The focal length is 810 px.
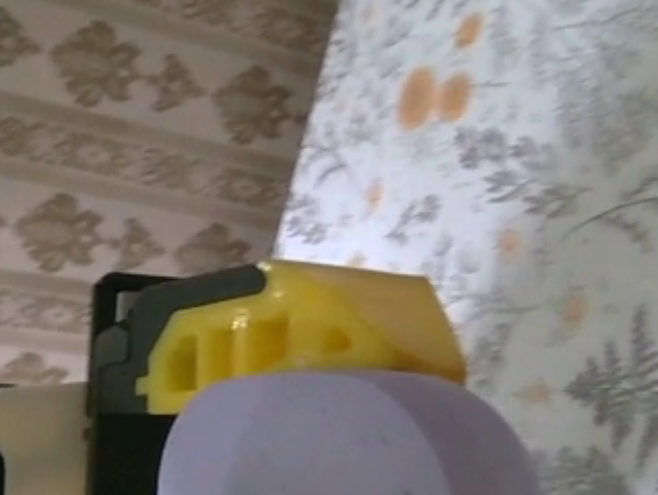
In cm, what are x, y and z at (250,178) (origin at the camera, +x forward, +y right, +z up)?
(71.9, -7.0, 6.1)

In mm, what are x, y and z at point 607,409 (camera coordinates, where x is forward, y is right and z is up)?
(338, 116, -67)

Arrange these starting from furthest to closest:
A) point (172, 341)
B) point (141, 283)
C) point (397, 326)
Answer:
point (141, 283) > point (172, 341) > point (397, 326)

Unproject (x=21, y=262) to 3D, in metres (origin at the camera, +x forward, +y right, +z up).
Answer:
(0.653, -0.254, -0.013)

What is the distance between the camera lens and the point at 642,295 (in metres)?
0.33

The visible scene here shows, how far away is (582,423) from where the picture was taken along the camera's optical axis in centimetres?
34.9

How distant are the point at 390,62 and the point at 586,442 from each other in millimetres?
294

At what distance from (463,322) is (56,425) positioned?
0.932ft

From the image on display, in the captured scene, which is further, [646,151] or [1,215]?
[1,215]

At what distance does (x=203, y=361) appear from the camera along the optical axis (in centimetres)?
14.7

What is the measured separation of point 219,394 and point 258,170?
2.019 feet

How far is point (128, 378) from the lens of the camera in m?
0.16

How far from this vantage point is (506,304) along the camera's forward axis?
0.40 metres

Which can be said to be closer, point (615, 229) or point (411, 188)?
point (615, 229)

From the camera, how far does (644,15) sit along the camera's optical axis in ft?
1.17

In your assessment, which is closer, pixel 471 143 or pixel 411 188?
pixel 471 143

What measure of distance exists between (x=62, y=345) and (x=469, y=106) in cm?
41.6

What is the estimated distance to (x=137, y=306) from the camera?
0.16 meters

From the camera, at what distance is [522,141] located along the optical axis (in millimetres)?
414

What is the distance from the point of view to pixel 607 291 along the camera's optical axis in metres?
0.35

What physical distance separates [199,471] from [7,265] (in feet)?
1.94

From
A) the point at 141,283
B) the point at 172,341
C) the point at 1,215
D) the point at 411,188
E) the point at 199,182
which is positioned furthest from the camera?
the point at 199,182

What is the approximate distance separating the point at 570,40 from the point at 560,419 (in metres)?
0.18
